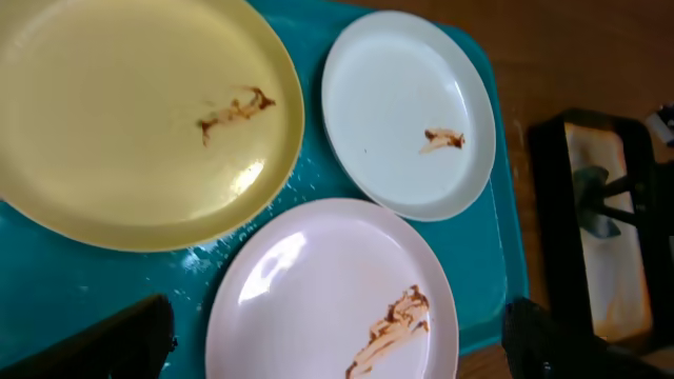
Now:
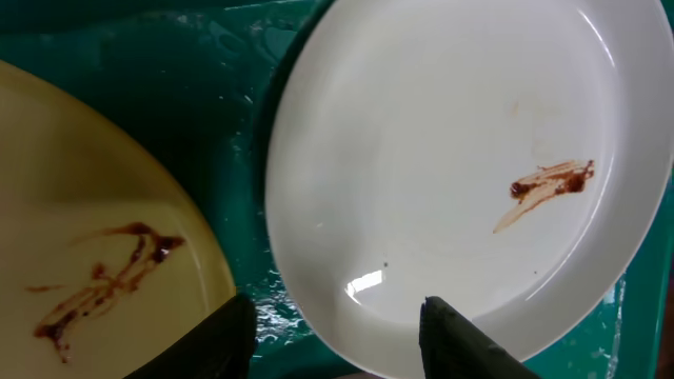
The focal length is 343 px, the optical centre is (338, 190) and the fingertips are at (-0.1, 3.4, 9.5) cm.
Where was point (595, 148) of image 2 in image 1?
[463, 130]
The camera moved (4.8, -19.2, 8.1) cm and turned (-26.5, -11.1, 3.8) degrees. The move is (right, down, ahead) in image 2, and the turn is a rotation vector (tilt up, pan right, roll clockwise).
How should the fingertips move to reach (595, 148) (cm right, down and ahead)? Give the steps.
In image 1: (463, 130)
Lens distortion: small
Without the rotation = (463, 130) rotated by (26.5, 11.1, -3.8) degrees = (578, -99)
Shift in y = -99 - 148 = -247 px
Pixels from centre = -99 - 190 = -289 px
Depth = (focal length * move down - pixels from centre * move ahead) / shift = (343 * (-19.2) - (-289) * 8.1) / (-247) = (-6585.6 - (-2340.9)) / (-247) = -4244.7 / (-247) = 17.2 cm
Right of the camera ≈ 13.1 cm
Down from the camera ≈ -2.1 cm
From the fingertips = (right, down, depth) - fingertips = (13.1, -2.1, 17.2) - (-0.1, 3.4, 9.5) = (13.2, -5.5, 7.7) cm
Would closing now pinch that exact spot? no
